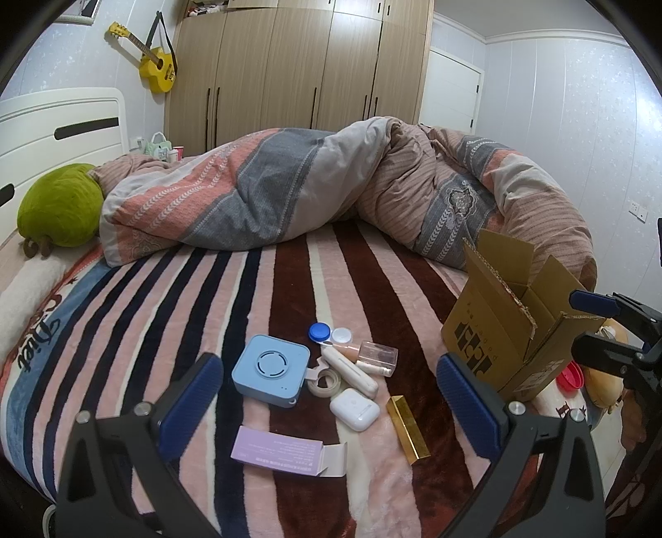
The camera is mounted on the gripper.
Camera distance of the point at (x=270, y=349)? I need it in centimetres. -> 30.5cm
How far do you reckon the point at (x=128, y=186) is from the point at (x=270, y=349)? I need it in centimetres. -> 54.0cm
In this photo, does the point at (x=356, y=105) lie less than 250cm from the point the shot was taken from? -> yes
